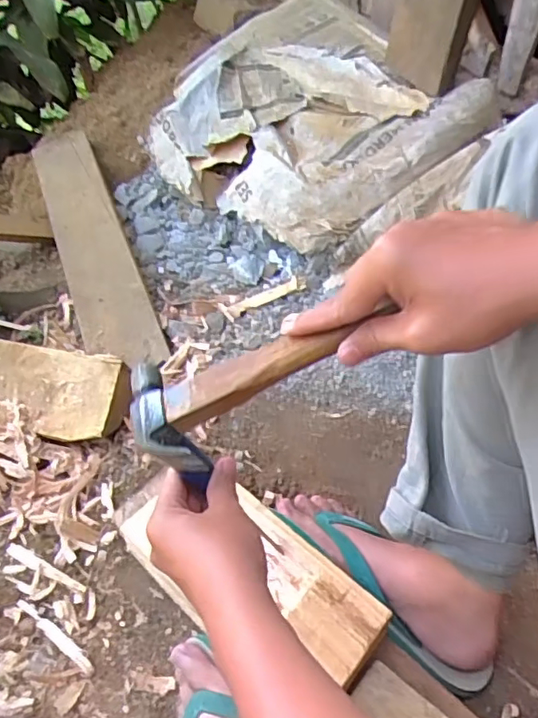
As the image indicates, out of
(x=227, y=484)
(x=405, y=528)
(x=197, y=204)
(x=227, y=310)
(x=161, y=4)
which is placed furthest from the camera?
(x=161, y=4)

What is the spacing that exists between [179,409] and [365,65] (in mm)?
883

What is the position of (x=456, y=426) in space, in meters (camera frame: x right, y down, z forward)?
(0.155, 0.056, 0.475)

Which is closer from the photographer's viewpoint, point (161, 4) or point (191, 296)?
point (191, 296)

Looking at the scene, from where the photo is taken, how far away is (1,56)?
5.803 feet

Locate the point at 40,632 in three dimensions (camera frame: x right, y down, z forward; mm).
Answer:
(-251, 300, 626)

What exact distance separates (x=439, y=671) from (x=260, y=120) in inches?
35.13

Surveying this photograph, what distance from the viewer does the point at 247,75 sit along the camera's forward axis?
108.5 centimetres

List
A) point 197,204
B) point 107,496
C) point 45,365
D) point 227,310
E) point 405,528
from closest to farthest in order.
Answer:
1. point 405,528
2. point 107,496
3. point 45,365
4. point 227,310
5. point 197,204

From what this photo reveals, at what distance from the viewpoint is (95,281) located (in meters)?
0.955

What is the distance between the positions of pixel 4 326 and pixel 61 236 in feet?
0.645

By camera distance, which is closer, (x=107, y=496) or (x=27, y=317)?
(x=107, y=496)

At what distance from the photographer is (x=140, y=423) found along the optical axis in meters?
0.392

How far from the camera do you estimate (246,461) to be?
2.430 ft

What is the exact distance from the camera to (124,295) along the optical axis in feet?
3.027

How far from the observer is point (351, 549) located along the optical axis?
0.586 metres

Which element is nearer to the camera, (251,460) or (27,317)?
(251,460)

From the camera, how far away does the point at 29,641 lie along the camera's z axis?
2.035 feet

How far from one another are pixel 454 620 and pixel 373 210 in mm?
584

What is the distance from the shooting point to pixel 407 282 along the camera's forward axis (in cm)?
30.8

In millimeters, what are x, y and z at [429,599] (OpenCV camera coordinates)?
(150, 226, 540)

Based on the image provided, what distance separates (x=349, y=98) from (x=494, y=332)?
31.76 inches

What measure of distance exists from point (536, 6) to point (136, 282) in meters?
0.867
